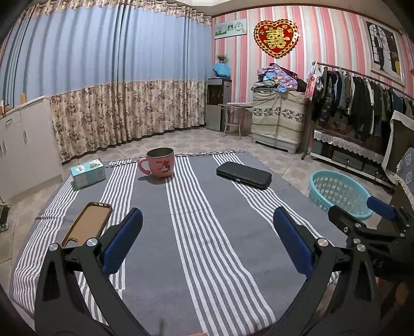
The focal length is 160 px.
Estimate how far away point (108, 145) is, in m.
2.162
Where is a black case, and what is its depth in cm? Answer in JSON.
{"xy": [244, 174], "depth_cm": 43.3}
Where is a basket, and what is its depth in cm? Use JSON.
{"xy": [339, 191], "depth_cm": 43.2}
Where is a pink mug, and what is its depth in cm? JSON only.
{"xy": [159, 163], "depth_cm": 40.8}
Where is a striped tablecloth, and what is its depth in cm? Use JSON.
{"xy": [196, 207], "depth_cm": 33.2}
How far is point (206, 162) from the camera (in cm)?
53.8
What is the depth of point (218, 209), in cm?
33.1
